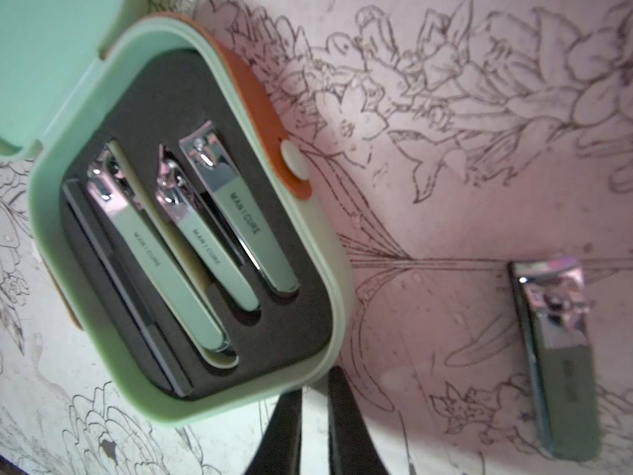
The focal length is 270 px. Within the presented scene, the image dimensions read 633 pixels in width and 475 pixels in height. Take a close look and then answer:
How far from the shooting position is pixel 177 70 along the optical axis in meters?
0.077

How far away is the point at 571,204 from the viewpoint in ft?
0.214

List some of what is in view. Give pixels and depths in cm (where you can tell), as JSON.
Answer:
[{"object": "dark file", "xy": [122, 287], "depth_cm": 10.0}, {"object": "flower-printed table", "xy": [475, 164], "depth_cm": 7.0}, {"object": "tan strap", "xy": [253, 103]}]

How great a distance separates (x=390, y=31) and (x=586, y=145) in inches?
2.11

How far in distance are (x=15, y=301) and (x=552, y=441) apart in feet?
0.850

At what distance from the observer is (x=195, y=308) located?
0.095 metres

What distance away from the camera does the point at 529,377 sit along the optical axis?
0.077 metres

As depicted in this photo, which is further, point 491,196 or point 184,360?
point 184,360

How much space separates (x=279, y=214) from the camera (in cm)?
8.1

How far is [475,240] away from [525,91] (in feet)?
0.116

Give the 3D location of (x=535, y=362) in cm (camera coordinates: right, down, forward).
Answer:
(5.5, 2.9, 6.8)

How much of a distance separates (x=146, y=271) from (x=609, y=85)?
0.454 ft

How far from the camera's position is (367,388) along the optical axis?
0.094 meters

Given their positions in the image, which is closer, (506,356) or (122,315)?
(506,356)

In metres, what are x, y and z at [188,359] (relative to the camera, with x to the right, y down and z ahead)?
(-0.050, 0.044, 0.104)

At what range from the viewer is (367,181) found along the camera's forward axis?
0.261 ft

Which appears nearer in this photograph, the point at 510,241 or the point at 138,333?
the point at 510,241

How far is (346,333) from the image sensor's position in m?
0.092
